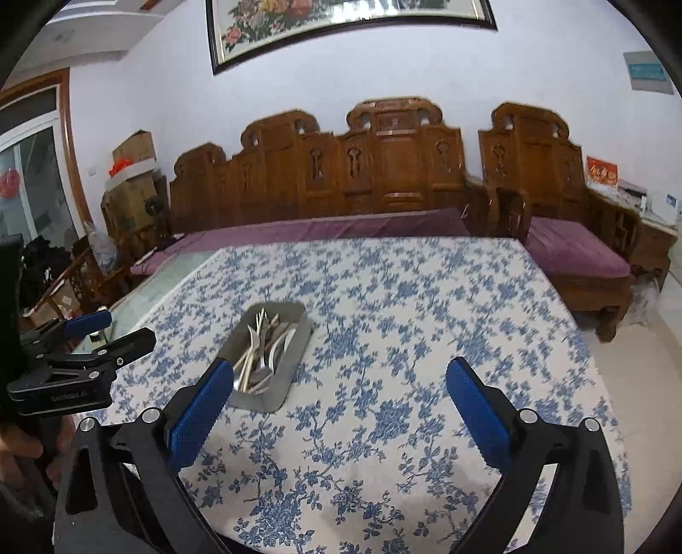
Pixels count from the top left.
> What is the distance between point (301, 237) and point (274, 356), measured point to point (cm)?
They're about 87.5 cm apart.
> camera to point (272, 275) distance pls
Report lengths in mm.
It's about 708 mm away.
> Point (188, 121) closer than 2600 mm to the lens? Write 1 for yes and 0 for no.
1
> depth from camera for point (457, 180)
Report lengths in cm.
It's roughly 120.7 cm from the lens.
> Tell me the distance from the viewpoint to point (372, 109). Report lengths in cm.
I'd say 118.3 cm.
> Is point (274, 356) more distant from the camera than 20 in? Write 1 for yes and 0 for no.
0
